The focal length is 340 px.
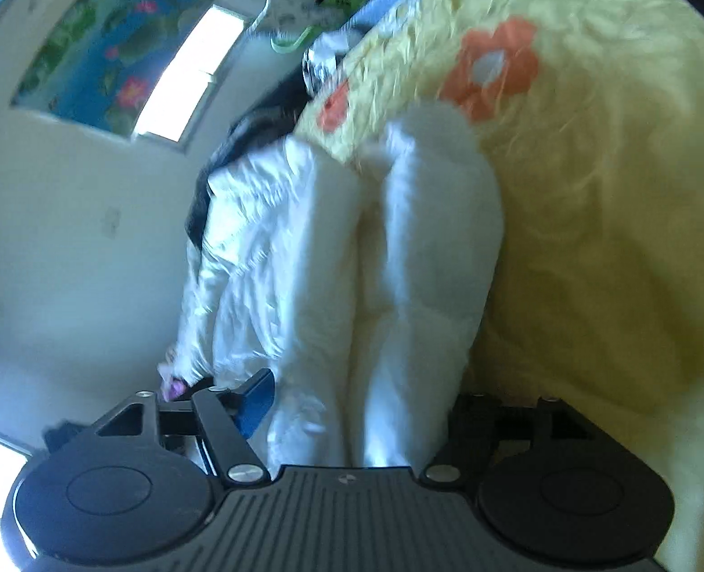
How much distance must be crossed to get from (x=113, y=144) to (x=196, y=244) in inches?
52.57

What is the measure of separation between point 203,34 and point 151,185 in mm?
1100

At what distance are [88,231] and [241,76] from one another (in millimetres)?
1391

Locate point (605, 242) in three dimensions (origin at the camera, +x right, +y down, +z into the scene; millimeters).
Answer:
(99, -18, 104)

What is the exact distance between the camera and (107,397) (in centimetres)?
183.0

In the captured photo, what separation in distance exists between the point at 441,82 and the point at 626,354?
24.8 centimetres

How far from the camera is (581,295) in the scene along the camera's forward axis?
0.11 m

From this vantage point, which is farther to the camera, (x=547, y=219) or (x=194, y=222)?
(x=194, y=222)

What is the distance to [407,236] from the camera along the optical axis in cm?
10.7

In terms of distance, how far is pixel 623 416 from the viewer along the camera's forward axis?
0.262ft

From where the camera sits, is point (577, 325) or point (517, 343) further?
point (517, 343)

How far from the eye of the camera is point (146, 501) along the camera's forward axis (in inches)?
1.59

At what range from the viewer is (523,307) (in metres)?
0.13

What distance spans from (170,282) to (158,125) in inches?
40.31

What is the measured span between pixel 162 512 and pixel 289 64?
245.5 centimetres

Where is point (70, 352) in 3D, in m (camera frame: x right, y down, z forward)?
(-1.912, 0.431, 1.662)

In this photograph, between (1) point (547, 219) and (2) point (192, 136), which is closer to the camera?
(1) point (547, 219)

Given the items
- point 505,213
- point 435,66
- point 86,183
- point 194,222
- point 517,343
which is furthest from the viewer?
point 86,183

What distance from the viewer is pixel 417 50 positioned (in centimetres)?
29.8

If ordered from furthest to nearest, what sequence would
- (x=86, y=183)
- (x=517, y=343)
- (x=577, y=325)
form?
(x=86, y=183)
(x=517, y=343)
(x=577, y=325)

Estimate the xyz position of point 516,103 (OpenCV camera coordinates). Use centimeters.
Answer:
(9.8, -10.9, 16.2)

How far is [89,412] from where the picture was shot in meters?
1.76

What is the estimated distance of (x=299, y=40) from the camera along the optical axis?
153.3 centimetres
